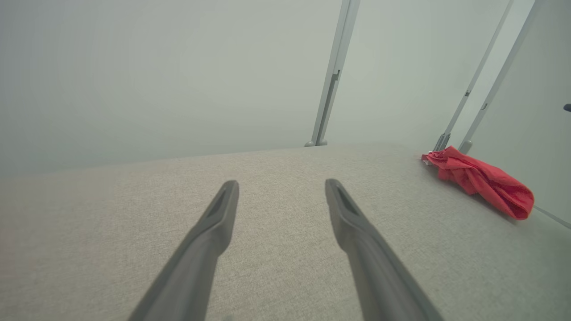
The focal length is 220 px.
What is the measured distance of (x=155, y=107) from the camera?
52.9cm

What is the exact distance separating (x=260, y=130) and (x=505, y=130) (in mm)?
1221

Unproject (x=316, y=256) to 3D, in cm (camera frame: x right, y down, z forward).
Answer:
(3.1, 9.8, 21.2)

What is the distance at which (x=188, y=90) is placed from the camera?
1.796 ft

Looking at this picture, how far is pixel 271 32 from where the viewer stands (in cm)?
58.0

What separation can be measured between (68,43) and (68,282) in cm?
46.0

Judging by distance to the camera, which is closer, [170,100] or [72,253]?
[72,253]

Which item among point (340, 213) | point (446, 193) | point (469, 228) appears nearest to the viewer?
point (340, 213)

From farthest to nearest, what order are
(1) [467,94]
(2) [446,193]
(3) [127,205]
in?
(1) [467,94]
(2) [446,193]
(3) [127,205]

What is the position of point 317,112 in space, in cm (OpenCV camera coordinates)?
(11.6, -15.0, 78.3)

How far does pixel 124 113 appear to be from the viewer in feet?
1.645

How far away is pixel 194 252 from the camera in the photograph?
0.066 m

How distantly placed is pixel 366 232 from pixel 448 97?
1277mm

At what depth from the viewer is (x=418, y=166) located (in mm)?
453

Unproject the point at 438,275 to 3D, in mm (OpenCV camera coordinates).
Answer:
(153, 121, 216)

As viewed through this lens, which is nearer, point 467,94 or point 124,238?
point 124,238

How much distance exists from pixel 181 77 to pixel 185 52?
2.32 inches

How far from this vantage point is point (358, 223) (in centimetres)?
7.8

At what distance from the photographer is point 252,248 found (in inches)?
8.23

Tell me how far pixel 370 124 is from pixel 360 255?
3.079ft

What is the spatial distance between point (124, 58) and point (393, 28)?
0.807m

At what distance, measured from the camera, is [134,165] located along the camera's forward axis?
1.050 ft

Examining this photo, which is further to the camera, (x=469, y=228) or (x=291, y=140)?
(x=291, y=140)
